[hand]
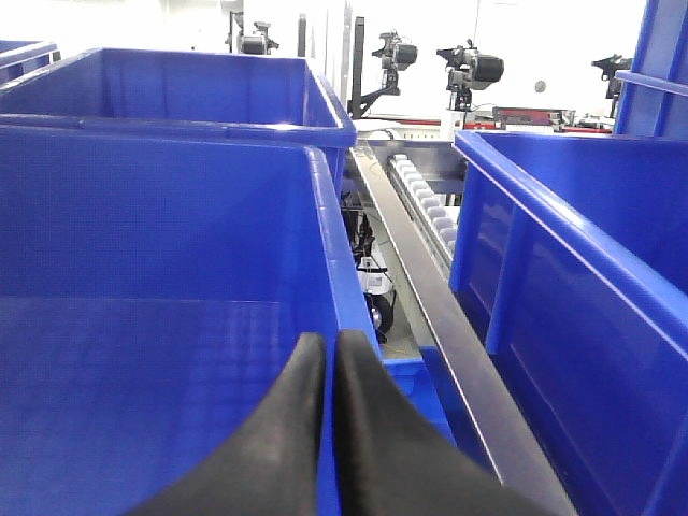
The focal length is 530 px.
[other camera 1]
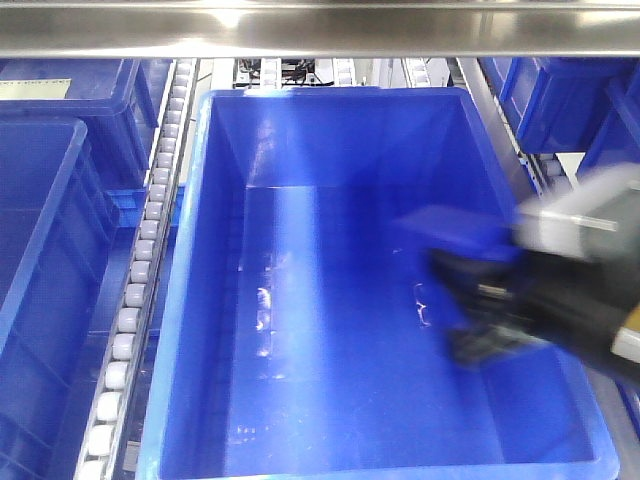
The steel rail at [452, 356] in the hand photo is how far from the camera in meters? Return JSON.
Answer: {"estimate_m": 0.392}
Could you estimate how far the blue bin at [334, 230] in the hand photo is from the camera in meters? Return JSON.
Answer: {"estimate_m": 0.316}
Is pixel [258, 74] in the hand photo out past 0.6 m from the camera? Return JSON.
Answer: {"estimate": true}
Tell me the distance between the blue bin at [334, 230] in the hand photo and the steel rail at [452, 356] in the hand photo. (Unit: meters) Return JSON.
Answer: {"estimate_m": 0.148}
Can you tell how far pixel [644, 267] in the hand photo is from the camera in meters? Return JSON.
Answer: {"estimate_m": 0.271}
